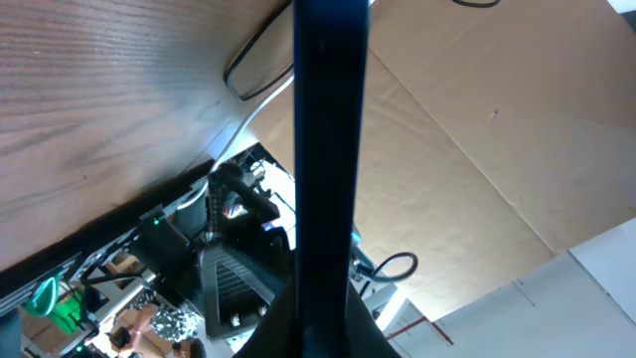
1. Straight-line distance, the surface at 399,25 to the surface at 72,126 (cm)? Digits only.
77.7
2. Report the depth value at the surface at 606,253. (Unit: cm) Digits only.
263.4
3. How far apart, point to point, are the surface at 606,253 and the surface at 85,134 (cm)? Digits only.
355.0
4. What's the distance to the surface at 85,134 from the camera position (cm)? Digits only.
20.9
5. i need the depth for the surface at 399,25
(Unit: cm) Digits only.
79.3
